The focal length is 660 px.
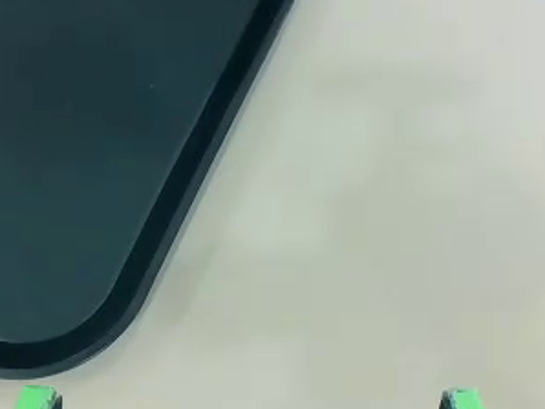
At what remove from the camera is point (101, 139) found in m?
0.282

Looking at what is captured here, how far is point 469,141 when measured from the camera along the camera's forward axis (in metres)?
0.337

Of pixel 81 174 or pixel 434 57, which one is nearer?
pixel 81 174

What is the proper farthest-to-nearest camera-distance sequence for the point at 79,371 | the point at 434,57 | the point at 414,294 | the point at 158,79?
the point at 434,57, the point at 414,294, the point at 158,79, the point at 79,371

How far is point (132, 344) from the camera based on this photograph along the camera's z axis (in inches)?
10.96

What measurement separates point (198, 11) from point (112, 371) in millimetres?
170

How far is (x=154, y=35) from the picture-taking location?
0.294 m

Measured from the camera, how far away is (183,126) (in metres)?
0.293

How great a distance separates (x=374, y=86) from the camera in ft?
1.070

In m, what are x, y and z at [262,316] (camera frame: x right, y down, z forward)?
(-0.004, 0.051, 0.295)

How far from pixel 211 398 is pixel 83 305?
0.070m

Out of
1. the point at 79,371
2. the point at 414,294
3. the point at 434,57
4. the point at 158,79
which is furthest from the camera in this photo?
the point at 434,57

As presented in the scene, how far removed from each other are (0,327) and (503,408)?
253 mm

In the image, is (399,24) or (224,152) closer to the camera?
(224,152)

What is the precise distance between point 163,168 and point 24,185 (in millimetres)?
62

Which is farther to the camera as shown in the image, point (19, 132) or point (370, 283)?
point (370, 283)

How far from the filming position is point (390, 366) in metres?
0.309

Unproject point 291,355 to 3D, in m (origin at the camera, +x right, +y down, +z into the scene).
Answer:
(0.009, 0.069, 0.297)

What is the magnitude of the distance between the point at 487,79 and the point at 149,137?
0.615 feet

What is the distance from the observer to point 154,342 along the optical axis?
281 millimetres

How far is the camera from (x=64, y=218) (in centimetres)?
27.4

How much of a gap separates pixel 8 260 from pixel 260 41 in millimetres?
149

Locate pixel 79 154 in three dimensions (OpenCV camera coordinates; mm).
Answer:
(-84, -22, 279)
